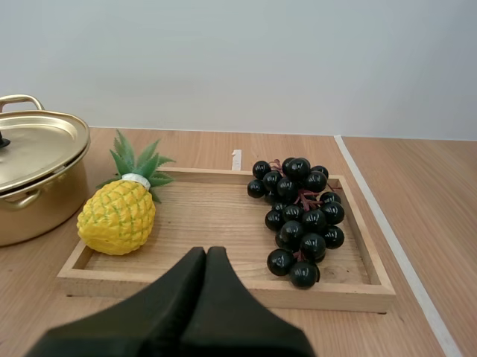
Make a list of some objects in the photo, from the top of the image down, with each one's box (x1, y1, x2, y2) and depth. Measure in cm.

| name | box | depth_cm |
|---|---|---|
| gold metal pot | [0, 94, 90, 246] | 25.0 |
| yellow toy pineapple | [77, 131, 174, 255] | 22.7 |
| black grape bunch | [247, 158, 344, 289] | 25.4 |
| wooden tray | [58, 168, 395, 312] | 31.4 |

